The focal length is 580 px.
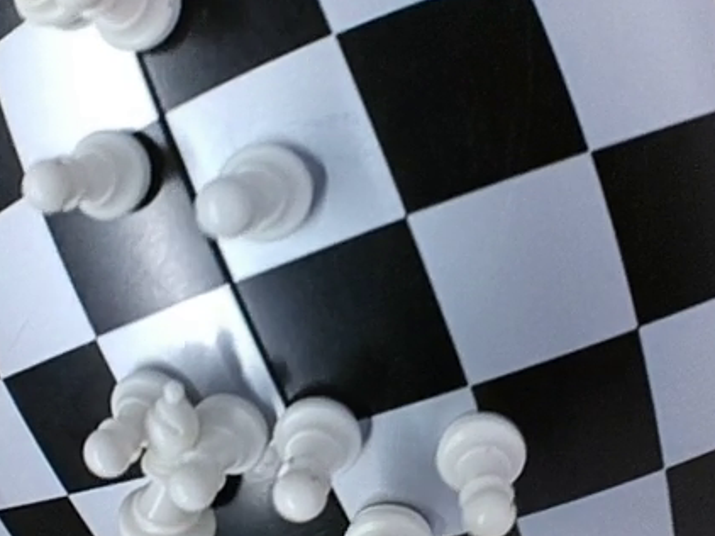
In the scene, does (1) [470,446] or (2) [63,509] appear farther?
(2) [63,509]

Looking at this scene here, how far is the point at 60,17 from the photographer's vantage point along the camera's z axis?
3.48 inches

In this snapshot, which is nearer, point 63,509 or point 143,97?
point 143,97

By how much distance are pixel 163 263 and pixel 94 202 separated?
17 mm

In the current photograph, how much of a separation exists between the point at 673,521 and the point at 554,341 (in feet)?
0.17

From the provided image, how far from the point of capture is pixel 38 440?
114mm

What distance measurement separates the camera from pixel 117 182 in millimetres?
90

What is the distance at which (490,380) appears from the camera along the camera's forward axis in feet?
0.32

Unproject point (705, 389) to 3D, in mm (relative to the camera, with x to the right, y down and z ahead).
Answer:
(65, 22, 92)

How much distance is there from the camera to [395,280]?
95 millimetres

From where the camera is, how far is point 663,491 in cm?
9.8

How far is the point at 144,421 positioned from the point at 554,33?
9.4 cm

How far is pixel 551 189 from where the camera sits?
0.289 feet

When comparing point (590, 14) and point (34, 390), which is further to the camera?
point (34, 390)

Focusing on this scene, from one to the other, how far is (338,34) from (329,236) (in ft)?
0.11

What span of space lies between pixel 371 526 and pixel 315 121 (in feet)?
0.24

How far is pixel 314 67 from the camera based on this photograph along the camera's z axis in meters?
0.09

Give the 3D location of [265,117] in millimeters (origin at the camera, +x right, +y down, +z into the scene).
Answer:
(-15, -25, 91)

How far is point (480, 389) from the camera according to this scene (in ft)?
0.32

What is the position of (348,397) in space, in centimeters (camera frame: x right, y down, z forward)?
(-0.2, 2.3, 10.1)

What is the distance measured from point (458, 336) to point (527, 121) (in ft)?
0.12
